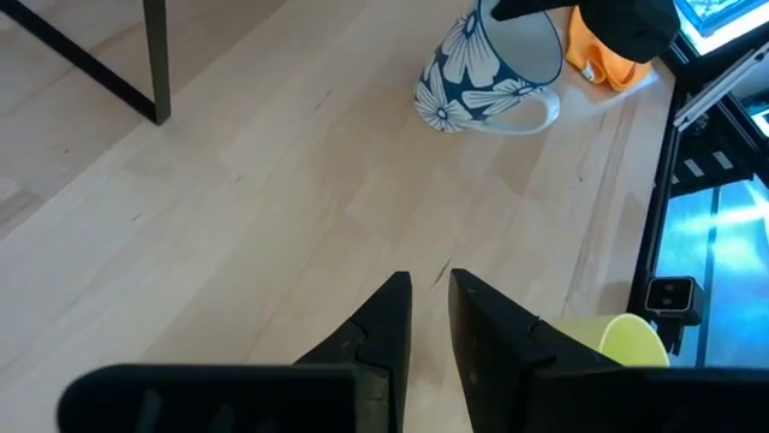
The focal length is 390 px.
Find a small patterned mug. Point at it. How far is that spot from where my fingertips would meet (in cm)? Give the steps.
Where the fingertips would meet: pixel (424, 288), depth ≈ 11.0 cm
Small patterned mug: pixel (495, 64), depth ≈ 27.3 cm
Ahead = object depth - fingertip depth = 27.3 - 11.0 = 16.3 cm
Right of the fingertips ≈ 6.6 cm
Down from the fingertips ≈ -12.9 cm
Total distance = √(ahead² + right² + down²) = √(16.3² + 6.6² + (-12.9)²) = 21.8 cm
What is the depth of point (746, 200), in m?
2.628
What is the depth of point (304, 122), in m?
0.305
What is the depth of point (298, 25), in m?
0.323
